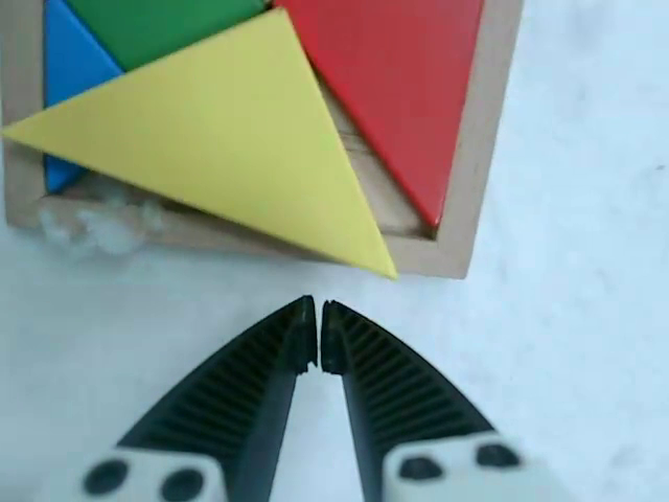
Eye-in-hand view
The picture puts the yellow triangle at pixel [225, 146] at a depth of 11.7 centimetres.
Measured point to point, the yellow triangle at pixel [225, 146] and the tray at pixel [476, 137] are 6.6 centimetres apart.
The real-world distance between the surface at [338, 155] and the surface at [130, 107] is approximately 5.1 centimetres.
